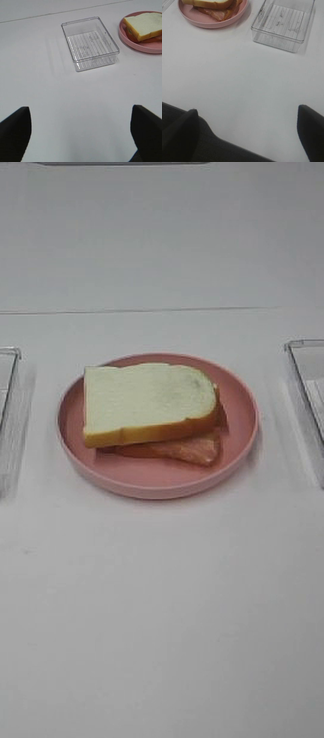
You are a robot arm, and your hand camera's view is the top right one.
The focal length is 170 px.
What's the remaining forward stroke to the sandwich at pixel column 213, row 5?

400mm

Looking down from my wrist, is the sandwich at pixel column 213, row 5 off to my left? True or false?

true

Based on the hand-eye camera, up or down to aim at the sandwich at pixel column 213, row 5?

up

